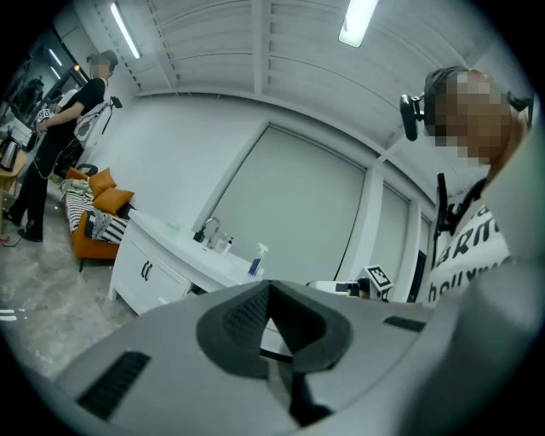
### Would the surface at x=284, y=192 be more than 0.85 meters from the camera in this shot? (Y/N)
Y

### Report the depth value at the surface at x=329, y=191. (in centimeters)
145.2 centimeters

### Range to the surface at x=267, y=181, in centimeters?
143.5 centimeters

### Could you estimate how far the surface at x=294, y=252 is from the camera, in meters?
1.302 meters

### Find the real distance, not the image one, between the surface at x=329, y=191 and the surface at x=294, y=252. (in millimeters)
835 millimeters

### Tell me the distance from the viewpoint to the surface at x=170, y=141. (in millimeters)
1328 millimeters

